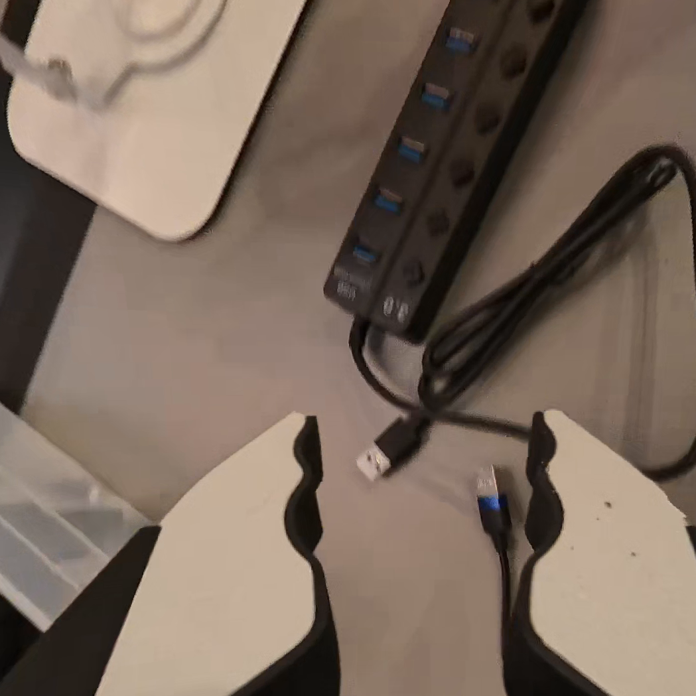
Please report the distance between the lens and the black multi-port USB hub at (466, 101). Measure in inches.
Answer: 9.3 in
Can you tell if the blue-collared USB plug at (487, 491) is closer to the camera than pixel (22, 185)?
Answer: yes
Compare the depth of the loose USB plug at (387, 449) and pixel (648, 631). Which is farther?
Answer: the loose USB plug at (387, 449)
Is the camera more than 4 in away from pixel (692, 338)?
Answer: yes
